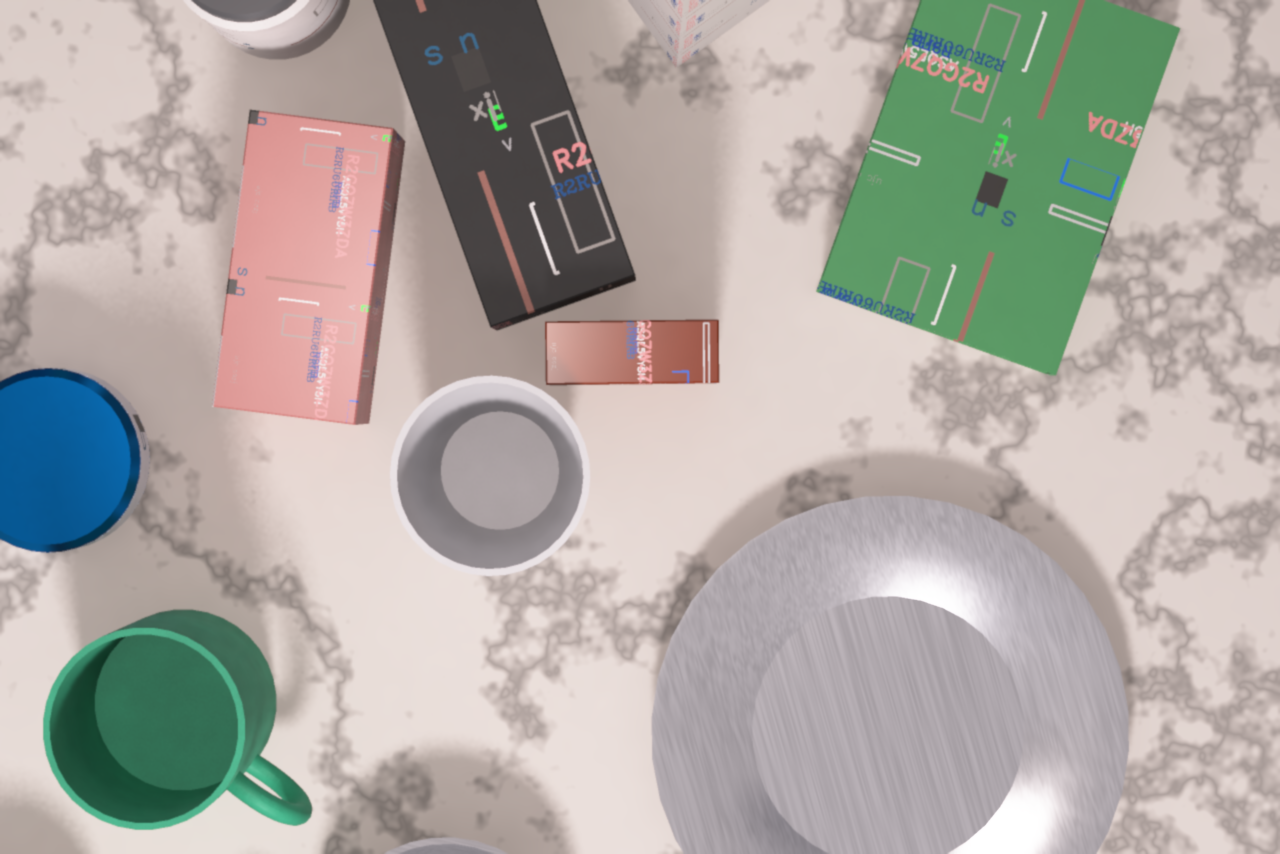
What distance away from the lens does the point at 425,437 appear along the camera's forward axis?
4.551 feet

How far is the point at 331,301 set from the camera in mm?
1371

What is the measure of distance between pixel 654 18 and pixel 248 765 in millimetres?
384

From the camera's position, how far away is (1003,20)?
1.422 m

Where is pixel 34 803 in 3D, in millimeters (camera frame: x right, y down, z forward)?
(-285, 177, 1447)

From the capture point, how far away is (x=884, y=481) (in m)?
1.446

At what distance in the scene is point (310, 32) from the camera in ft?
4.553

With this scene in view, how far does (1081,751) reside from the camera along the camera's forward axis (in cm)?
143.5

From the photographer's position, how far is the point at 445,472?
144.1 cm

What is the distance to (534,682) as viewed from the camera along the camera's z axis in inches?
56.95

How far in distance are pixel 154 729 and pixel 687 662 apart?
0.826ft

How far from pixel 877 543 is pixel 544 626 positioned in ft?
0.528

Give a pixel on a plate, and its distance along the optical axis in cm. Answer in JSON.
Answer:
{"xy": [890, 693], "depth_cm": 144.2}

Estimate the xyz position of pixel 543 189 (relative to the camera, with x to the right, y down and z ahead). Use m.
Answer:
(-0.043, -0.106, 1.376)

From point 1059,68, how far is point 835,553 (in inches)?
9.73
